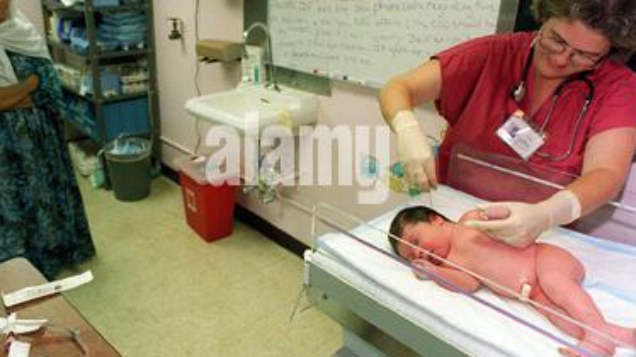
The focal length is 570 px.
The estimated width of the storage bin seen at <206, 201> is 0.254 metres.
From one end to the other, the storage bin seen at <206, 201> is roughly 0.401 metres.
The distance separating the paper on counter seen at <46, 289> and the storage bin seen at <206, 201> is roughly 1.433 metres.
